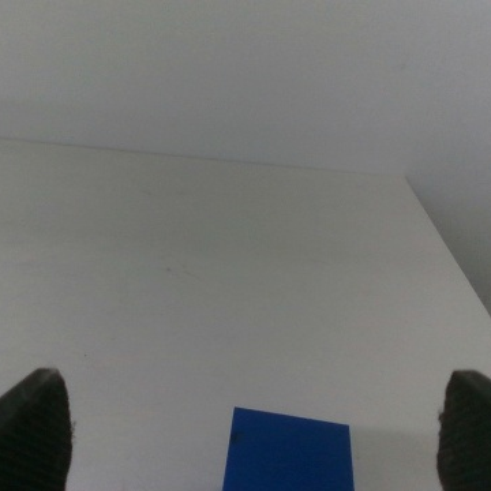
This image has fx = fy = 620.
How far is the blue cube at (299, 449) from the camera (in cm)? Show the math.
Physical size ~ 5.1 cm
Edge pixels: (228, 449), (351, 449)
Size in the image = 351 - 228 = 123 px
Distance from the camera = focal length * physical size / size in the image = 620 * 5.1 / 123 = 25.7 cm
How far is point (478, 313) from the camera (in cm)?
44.3
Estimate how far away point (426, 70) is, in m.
0.609
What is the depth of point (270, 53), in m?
0.600
